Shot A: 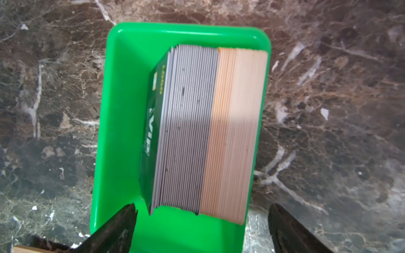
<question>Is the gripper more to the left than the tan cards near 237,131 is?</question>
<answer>Yes.</answer>
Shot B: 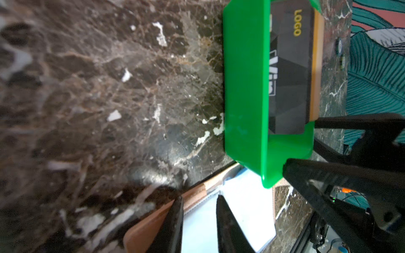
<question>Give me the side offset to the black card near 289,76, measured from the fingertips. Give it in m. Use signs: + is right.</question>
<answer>0.069</answer>
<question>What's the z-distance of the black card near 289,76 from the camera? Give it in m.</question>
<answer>0.105</answer>
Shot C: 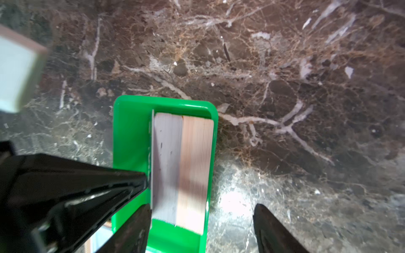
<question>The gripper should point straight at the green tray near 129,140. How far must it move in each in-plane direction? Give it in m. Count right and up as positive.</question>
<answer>(-0.069, 0.017)</answer>
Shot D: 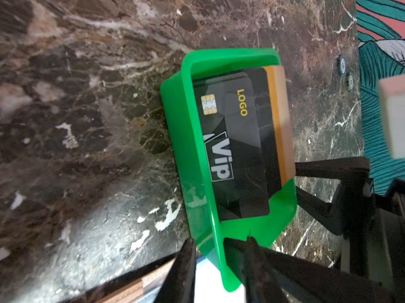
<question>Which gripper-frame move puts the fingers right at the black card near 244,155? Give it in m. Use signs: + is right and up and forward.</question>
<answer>(0.018, 0.011, 0.054)</answer>
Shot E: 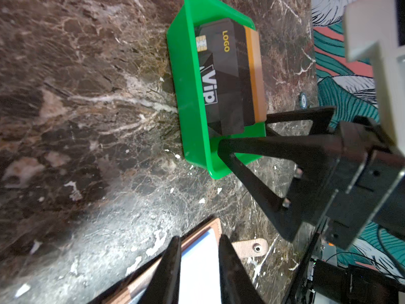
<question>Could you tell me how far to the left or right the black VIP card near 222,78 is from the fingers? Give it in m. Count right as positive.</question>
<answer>0.023</answer>
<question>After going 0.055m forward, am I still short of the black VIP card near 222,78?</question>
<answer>Yes.</answer>
